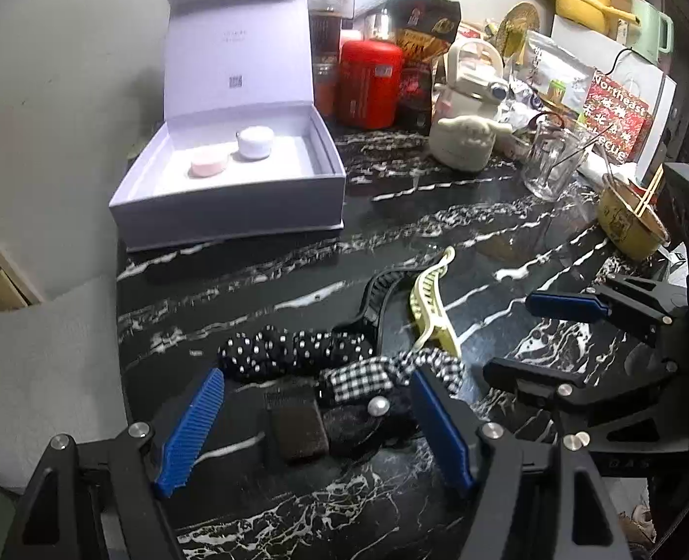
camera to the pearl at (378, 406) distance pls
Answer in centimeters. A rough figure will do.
15 centimeters
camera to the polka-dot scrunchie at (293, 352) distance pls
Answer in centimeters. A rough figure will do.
18 centimeters
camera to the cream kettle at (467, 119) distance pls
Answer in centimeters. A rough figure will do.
32 centimeters
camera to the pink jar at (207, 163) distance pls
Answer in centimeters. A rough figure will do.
32 centimeters
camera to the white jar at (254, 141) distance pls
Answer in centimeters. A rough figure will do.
34 centimeters
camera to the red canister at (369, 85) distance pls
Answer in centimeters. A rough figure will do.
40 centimeters
